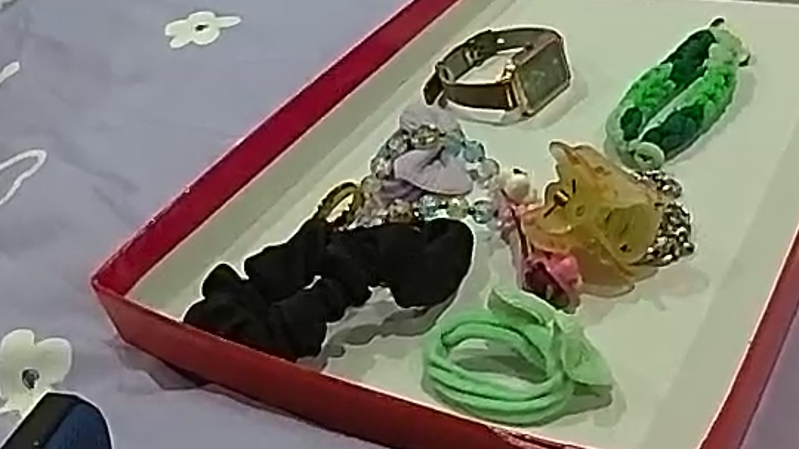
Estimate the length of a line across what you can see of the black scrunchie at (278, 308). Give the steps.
Actual size ≈ 8.9 cm
Opposite edges: (206, 329), (466, 225)
Apparent size = √((466 − 206)² + (329 − 225)²) = 280 px
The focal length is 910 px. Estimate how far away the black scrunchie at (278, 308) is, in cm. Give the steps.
Depth = focal length × actual size ÷ apparent size = 910 × 8.9 ÷ 280 = 28.9 cm
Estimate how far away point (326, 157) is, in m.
0.375
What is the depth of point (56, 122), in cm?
44.2
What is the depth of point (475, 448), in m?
0.202
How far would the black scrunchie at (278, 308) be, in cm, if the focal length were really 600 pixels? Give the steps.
Depth = focal length × actual size ÷ apparent size = 600 × 8.9 ÷ 280 = 19.1 cm
